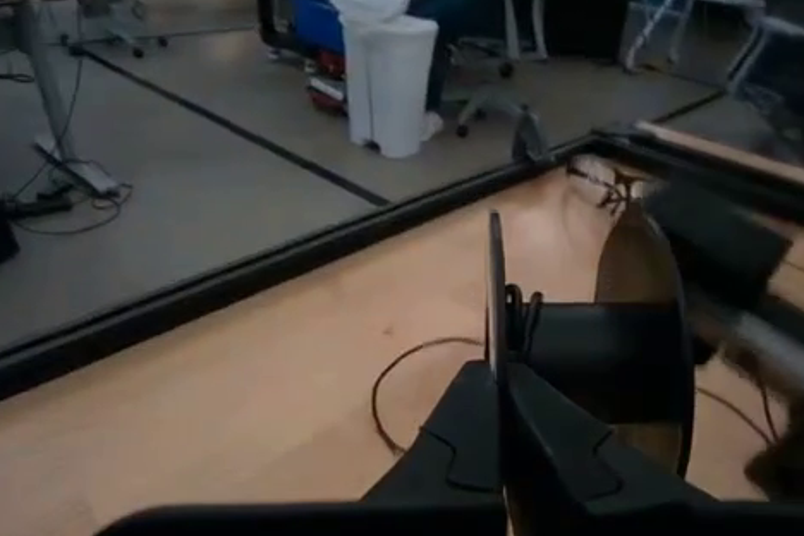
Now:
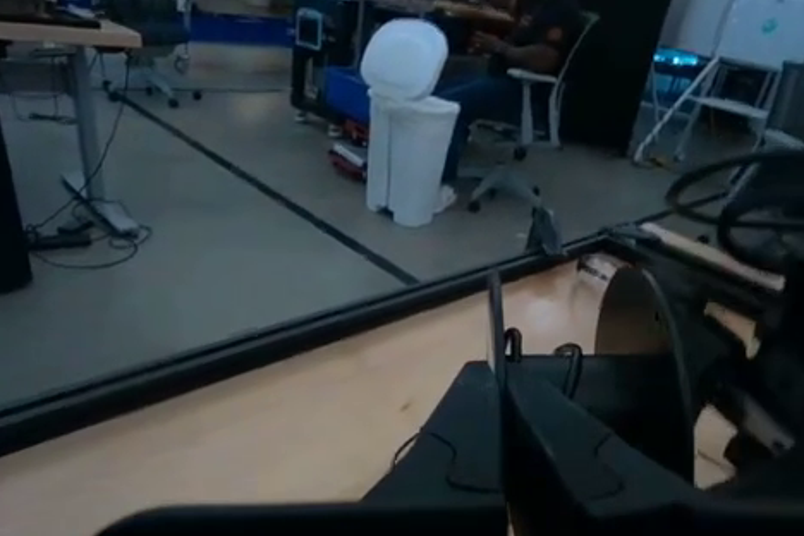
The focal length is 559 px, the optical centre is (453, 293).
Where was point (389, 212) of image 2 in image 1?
[375, 145]
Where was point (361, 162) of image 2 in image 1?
[341, 95]
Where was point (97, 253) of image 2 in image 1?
[80, 216]
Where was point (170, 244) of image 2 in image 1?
[154, 200]
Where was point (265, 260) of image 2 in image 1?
[253, 206]
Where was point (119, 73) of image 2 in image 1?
[72, 23]
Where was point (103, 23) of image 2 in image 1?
out of view
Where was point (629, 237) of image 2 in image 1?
[621, 137]
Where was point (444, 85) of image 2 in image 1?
[418, 1]
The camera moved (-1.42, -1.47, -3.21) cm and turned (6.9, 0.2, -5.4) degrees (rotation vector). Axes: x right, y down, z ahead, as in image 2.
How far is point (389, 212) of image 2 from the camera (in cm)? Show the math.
In image 1: (375, 145)
Lens distortion: small
With the camera's turn undone = (375, 145) rotated by (-6.9, -0.2, 5.4) degrees = (386, 208)
Disparity in y = 208 - 212 = -4 px, too small to triangulate
Estimated depth ≈ 284.9 cm
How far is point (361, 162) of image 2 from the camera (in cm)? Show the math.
In image 1: (341, 95)
Lens distortion: small
With the camera's turn undone = (341, 95) rotated by (-6.9, -0.2, 5.4) degrees = (358, 159)
Disparity in x = 358 - 361 = -3 px, too small to triangulate
Estimated depth ≈ 317.8 cm
